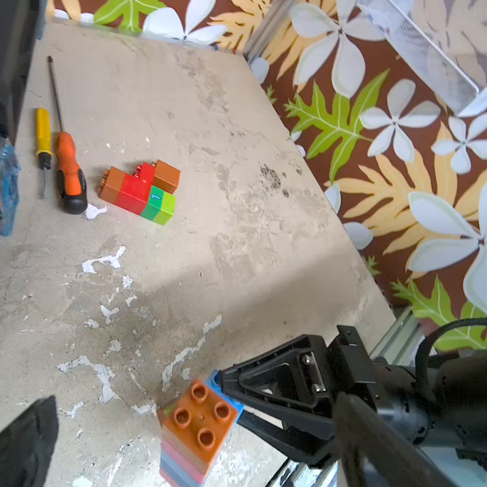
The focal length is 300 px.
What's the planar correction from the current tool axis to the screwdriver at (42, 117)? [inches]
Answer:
8.0 inches to the left / 1.9 inches up
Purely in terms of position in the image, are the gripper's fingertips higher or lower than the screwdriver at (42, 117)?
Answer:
Lower
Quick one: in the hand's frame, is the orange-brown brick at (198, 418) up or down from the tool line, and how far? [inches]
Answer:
2.8 inches down
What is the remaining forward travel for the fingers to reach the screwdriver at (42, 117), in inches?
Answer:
Roughly 14.1 inches
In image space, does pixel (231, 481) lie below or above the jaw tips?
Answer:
Below
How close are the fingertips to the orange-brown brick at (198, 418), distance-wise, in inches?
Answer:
Roughly 3.3 inches
